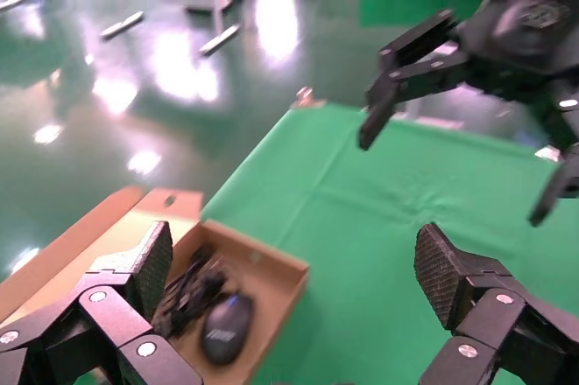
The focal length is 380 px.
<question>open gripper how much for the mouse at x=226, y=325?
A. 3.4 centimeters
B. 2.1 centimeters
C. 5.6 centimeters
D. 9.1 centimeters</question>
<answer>C</answer>
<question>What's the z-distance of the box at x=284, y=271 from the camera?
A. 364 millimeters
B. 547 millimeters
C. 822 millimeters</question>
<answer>B</answer>
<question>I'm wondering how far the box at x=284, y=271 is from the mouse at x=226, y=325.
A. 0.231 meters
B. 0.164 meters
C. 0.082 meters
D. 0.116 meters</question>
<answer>D</answer>
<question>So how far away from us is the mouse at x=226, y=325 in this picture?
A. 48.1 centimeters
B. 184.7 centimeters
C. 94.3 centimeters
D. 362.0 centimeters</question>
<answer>A</answer>
